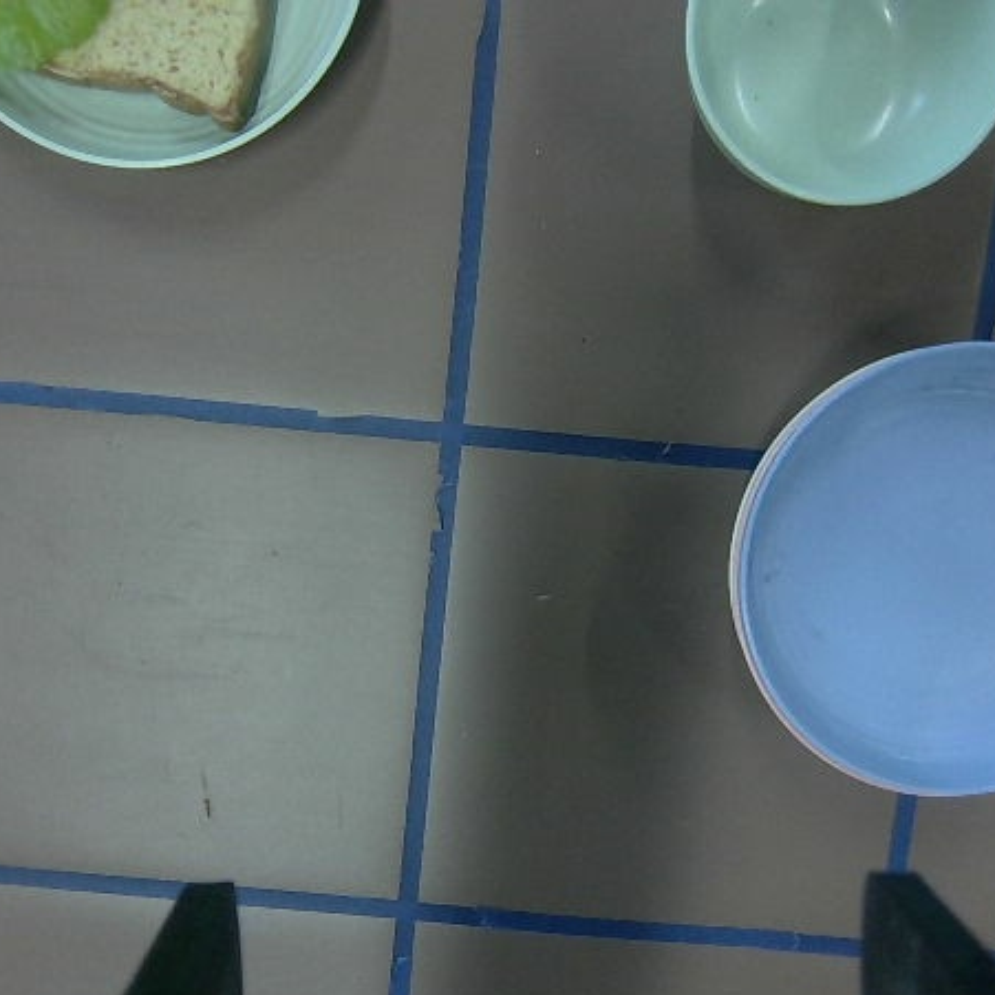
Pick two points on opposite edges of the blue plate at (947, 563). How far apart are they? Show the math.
Actual size ≈ 20.3 cm
Edges: (947, 347), (947, 793)
Size in pixels = 793 - 347 = 446 px
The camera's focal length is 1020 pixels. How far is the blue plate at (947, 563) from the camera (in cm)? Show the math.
Distance = focal length * actual size / size in pixels = 1020 * 20.3 / 446 = 46.4 cm
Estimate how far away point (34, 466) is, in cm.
48.8
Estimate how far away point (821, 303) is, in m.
0.48
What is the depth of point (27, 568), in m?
0.49
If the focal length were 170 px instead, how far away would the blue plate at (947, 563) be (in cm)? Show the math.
Distance = focal length * actual size / size in pixels = 170 * 20.3 / 446 = 7.7 cm
